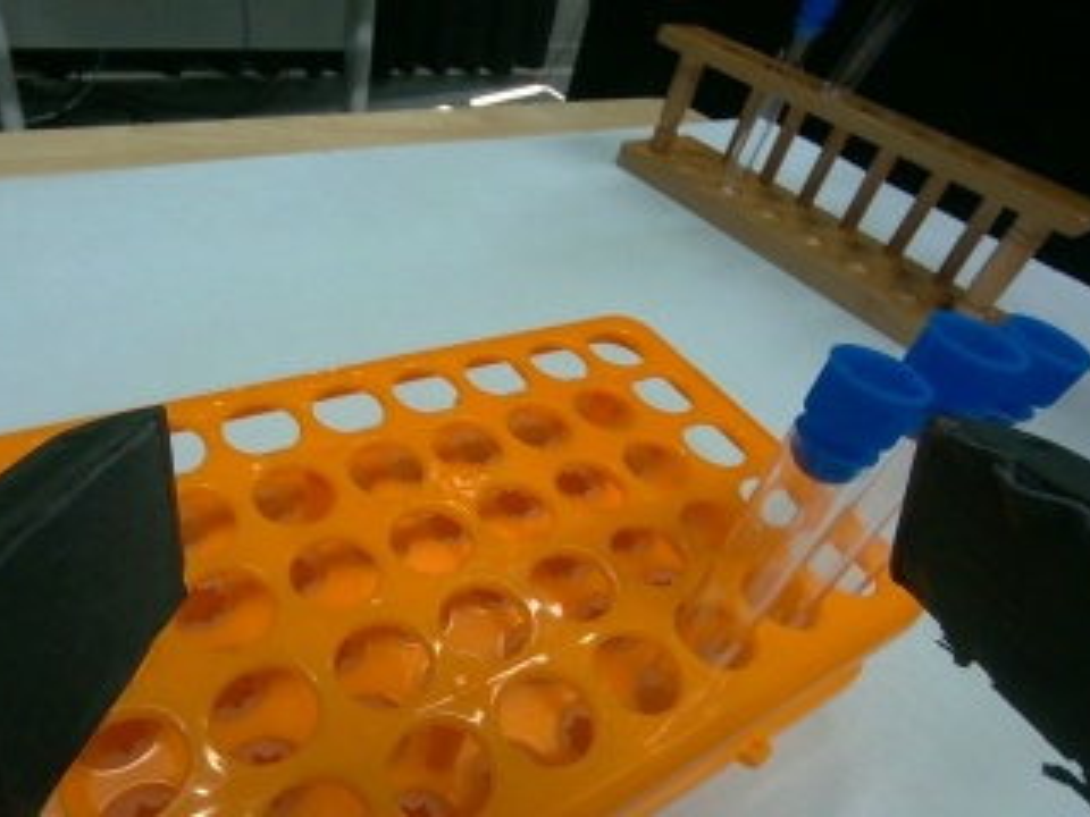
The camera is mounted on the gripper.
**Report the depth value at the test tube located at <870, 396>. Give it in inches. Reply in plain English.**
From the lens, the test tube located at <870, 396> is about 4.4 inches away.

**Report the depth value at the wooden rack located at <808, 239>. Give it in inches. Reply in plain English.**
From the lens, the wooden rack located at <808, 239> is about 16.2 inches away.

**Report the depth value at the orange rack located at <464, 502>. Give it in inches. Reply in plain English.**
From the lens, the orange rack located at <464, 502> is about 6.8 inches away.

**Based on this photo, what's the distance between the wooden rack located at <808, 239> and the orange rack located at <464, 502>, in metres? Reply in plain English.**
Between the wooden rack located at <808, 239> and the orange rack located at <464, 502>, the distance is 0.329 metres.

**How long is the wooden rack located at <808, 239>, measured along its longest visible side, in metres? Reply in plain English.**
Measured end to end, the wooden rack located at <808, 239> is approximately 0.216 metres.

